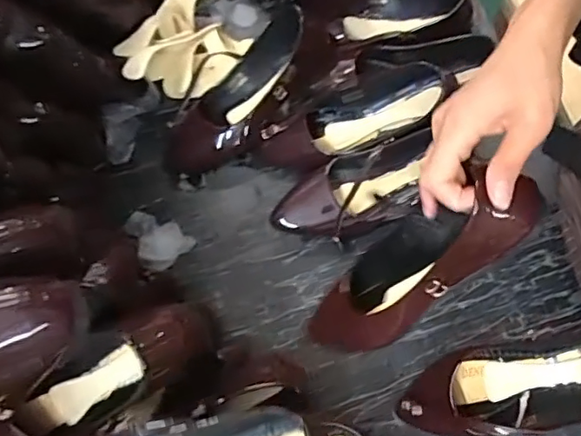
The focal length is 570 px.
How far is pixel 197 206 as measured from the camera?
2.294 ft

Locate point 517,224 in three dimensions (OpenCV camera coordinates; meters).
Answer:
(0.155, 0.005, 0.369)

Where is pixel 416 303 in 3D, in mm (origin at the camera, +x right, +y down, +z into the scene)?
(92, 62, 400)

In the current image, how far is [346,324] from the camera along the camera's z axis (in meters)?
0.45

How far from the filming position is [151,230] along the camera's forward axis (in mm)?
685

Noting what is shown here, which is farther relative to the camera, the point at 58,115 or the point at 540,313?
the point at 58,115

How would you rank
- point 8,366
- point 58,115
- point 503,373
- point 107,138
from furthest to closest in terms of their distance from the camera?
point 107,138
point 58,115
point 503,373
point 8,366

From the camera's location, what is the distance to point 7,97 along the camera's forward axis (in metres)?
0.62

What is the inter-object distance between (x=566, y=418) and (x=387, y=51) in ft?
1.52

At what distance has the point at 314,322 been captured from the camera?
20.00 inches

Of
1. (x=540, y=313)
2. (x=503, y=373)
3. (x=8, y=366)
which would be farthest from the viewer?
(x=540, y=313)

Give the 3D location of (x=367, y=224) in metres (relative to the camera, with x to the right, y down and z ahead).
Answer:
(0.091, 0.009, 0.646)

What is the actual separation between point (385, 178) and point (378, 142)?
42mm

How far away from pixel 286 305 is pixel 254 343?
54mm

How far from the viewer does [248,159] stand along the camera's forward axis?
69.7 centimetres

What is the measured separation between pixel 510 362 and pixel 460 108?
256 mm

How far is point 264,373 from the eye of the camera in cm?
51.9

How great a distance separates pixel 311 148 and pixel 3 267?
349 mm

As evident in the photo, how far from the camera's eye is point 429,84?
64.0 cm

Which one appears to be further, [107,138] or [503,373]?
[107,138]

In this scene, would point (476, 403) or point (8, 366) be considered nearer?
point (8, 366)

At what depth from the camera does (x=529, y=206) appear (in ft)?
1.20

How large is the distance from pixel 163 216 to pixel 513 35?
1.521 ft
